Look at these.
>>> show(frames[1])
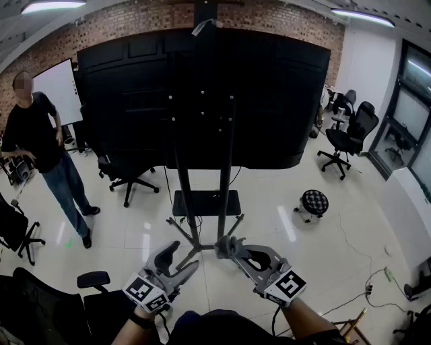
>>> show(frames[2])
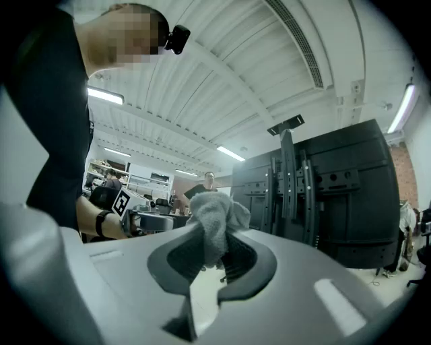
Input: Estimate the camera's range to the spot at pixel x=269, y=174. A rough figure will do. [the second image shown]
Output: Looks like 55 cm.
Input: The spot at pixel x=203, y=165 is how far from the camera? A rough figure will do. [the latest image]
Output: 467 cm, roughly.
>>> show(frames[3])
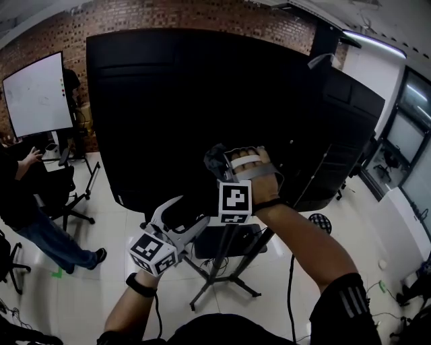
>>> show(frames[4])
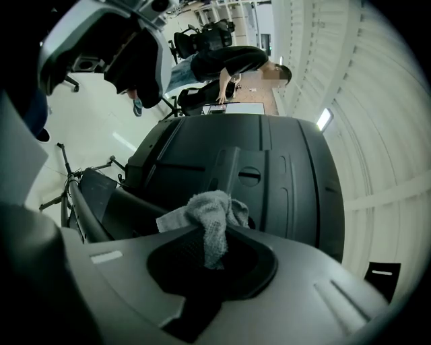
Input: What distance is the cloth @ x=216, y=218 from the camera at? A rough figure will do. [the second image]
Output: Close to 9 cm.
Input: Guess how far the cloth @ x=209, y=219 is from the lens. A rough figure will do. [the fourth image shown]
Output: About 9 cm from the camera.
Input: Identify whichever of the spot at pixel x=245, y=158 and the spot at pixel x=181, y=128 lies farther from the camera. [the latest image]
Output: The spot at pixel x=181, y=128, I'd say.
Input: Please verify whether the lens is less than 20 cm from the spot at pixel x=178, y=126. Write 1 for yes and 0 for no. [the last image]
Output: 0
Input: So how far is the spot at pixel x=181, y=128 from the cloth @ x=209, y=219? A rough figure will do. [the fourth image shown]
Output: Estimated: 39 cm.
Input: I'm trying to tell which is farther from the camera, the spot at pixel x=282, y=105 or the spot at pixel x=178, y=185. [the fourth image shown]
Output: The spot at pixel x=282, y=105, by depth.
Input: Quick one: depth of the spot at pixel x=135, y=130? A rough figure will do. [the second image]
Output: Maybe 254 cm.
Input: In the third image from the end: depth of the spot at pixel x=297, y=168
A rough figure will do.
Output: The camera is 49 cm from the spot at pixel x=297, y=168.
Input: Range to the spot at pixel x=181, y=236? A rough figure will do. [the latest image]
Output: I'd estimate 7 cm.
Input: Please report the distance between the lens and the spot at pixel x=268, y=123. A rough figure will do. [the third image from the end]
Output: Roughly 170 cm.
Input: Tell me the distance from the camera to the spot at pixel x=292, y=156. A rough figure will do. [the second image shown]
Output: Approximately 49 cm.
